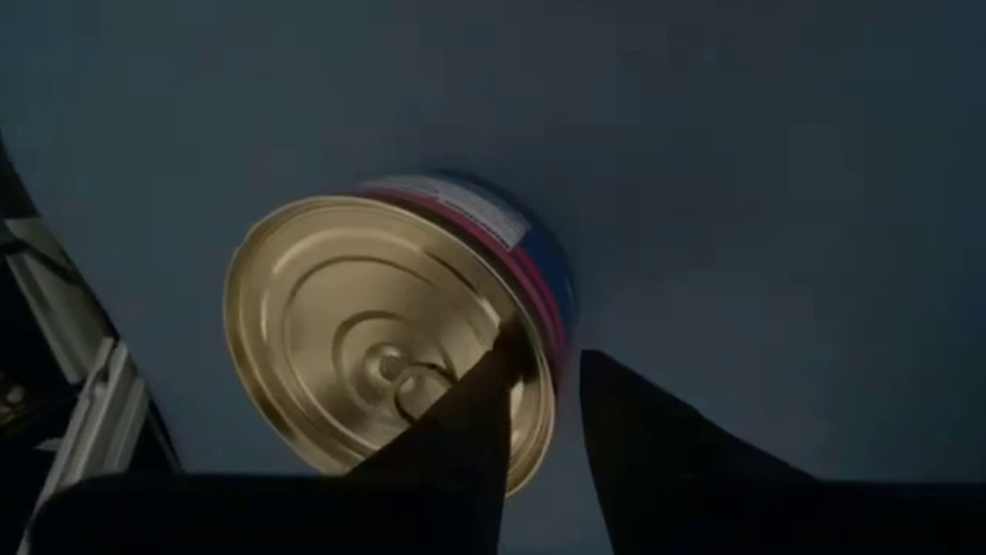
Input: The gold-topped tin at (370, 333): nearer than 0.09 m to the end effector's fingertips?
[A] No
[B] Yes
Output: [B]
